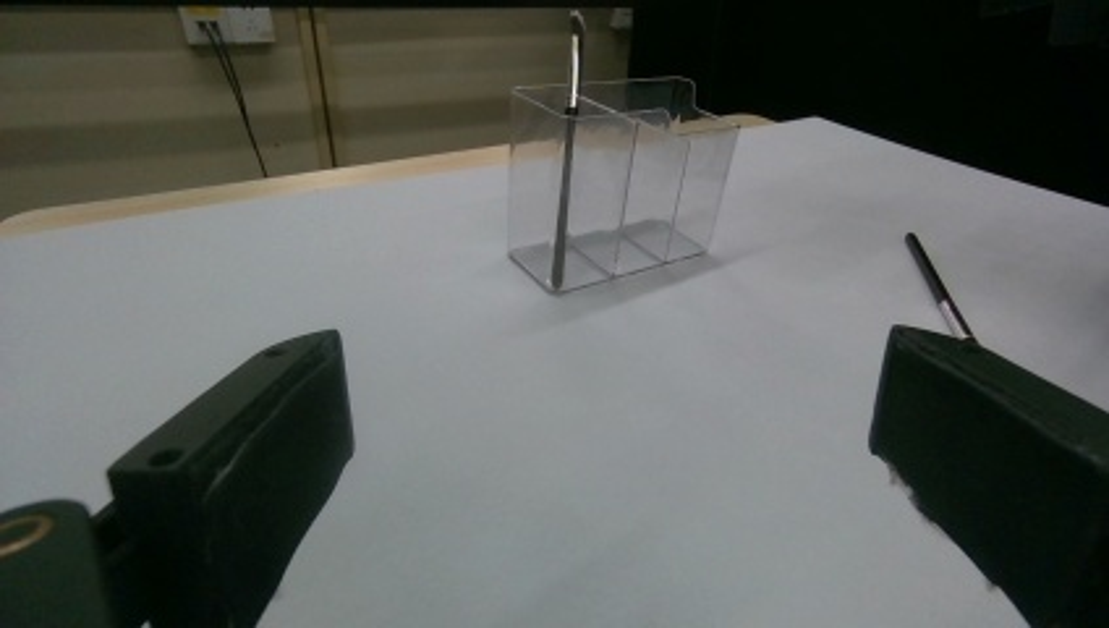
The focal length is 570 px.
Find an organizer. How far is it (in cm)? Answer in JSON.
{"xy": [652, 147], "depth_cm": 30.2}
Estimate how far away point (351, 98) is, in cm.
142.6
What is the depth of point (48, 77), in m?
1.066
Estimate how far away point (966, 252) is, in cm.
41.3
